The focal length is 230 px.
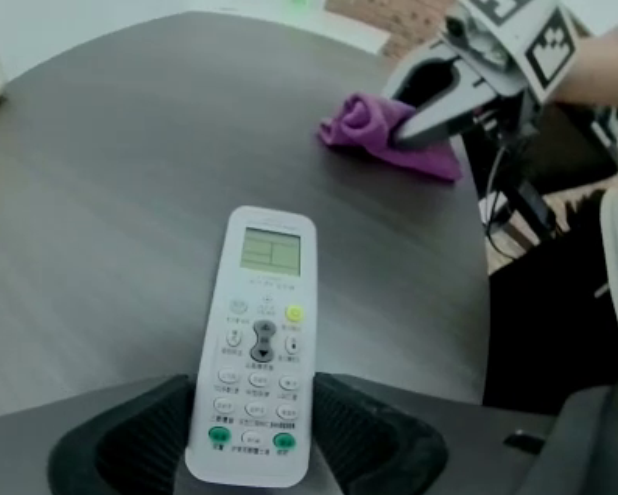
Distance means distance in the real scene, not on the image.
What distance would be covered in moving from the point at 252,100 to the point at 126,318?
24.0cm

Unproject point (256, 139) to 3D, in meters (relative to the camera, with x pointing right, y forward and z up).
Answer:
(-0.042, 0.190, 0.094)

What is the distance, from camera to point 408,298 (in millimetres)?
150

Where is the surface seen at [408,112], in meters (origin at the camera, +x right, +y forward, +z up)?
(0.093, 0.198, 0.118)

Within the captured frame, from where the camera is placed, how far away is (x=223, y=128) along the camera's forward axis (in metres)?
0.187

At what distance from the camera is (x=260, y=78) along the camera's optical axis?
0.868 feet

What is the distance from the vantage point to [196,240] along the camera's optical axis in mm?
125

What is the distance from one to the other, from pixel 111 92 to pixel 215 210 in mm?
234

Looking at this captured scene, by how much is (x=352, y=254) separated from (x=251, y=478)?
12.9cm

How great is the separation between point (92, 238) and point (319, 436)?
0.160 metres

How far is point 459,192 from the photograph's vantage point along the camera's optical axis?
0.807ft

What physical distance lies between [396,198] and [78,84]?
0.411 m

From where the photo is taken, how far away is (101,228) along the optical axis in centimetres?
10.8

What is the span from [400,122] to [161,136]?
0.688 ft

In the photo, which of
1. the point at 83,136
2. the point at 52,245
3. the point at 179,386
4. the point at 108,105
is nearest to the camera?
the point at 179,386

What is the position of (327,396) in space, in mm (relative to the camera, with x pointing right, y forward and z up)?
(9, 79, -55)

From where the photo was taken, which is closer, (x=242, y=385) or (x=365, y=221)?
(x=242, y=385)

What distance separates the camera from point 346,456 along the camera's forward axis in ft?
0.208

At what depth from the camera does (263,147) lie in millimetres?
186

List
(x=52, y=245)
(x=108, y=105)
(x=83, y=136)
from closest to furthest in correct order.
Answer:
(x=52, y=245) → (x=83, y=136) → (x=108, y=105)

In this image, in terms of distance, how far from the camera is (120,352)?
0.267 ft

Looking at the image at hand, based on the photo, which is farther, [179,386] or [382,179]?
[382,179]

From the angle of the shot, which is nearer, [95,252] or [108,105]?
[95,252]
